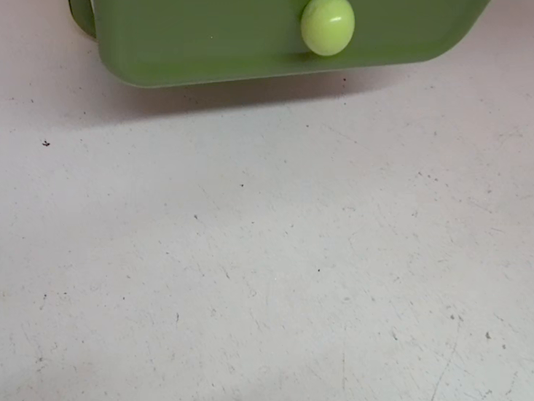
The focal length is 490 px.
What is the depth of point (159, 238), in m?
0.258
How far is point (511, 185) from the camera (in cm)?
33.1
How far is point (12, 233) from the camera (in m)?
0.244
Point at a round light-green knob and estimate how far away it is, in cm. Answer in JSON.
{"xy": [328, 19], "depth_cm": 21.1}
